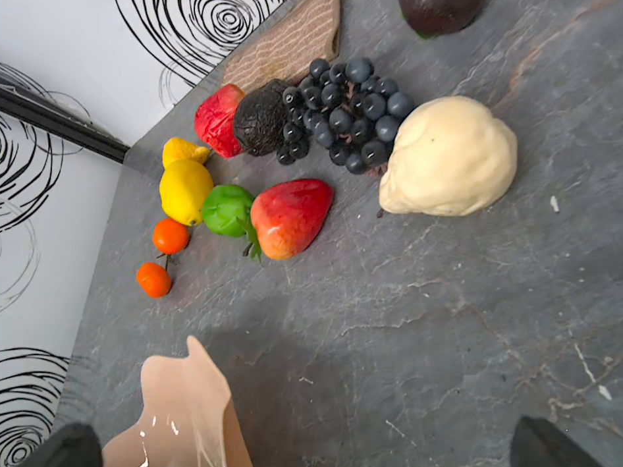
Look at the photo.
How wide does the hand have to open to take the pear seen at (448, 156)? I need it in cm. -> 6.8
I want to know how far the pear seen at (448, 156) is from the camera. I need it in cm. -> 23.9
